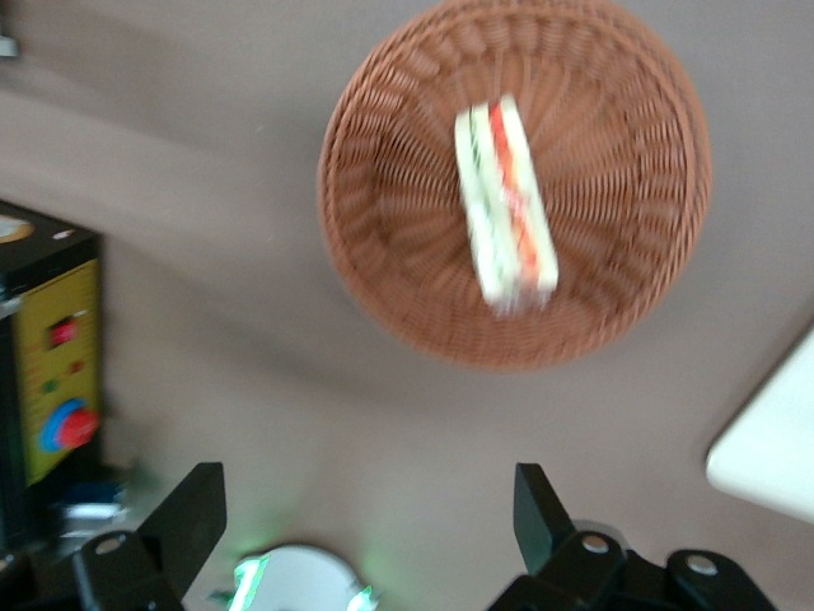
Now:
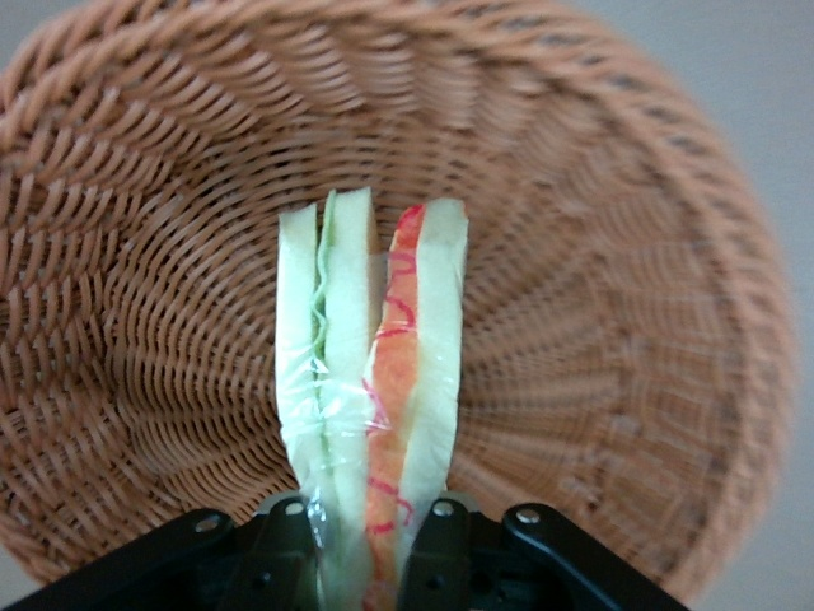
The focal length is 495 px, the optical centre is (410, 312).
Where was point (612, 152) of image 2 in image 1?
[602, 44]
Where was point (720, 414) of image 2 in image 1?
[680, 156]
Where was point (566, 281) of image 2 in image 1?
[598, 115]
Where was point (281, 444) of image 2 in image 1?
[466, 235]
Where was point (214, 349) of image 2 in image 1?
[429, 189]
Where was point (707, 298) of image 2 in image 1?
[659, 99]
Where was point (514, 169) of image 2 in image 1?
[561, 63]
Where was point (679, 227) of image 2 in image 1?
[638, 69]
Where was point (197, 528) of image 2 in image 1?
on the gripper
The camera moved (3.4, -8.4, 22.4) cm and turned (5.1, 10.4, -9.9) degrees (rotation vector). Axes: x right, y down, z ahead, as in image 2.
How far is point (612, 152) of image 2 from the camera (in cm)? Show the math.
Match in image 1: (602, 44)
Lens distortion: small
Without the rotation = (602, 44) rotated by (-5.1, -10.4, 9.9) degrees = (534, 137)
Disparity in x = 534 − 612 = -78 px
Pixels from centre = 534 − 410 = 124 px
Depth = (focal length × move right − pixels from centre × move ahead) / disparity = (495 × 3.4 − 124 × 22.4) / (-78) = (1683 − 2777.6) / (-78) = -1094.6 / (-78) = 14.0 cm
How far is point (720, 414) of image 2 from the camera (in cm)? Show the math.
Match in image 1: (680, 156)
Lens distortion: small
Without the rotation = (680, 156) rotated by (-5.1, -10.4, 9.9) degrees = (586, 250)
Disparity in y = 250 − 414 = -164 px
Pixels from centre = 250 − 312 = -62 px
Depth = (focal length × move down − pixels from centre × move ahead) / disparity = (495 × (-8.4) − (-62) × 22.4) / (-164) = (-4158 − (-1388.8)) / (-164) = -2769.2 / (-164) = 16.9 cm
